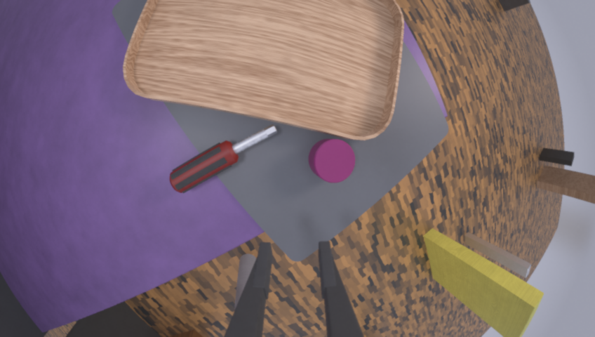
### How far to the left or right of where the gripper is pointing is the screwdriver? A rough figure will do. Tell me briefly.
0.08 meters left.

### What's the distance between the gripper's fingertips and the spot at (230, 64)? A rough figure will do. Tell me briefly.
Looks like 0.19 meters.

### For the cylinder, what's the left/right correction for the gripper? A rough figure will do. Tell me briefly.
About 0.04 meters right, I think.

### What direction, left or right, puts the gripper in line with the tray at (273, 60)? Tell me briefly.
Left, I think.

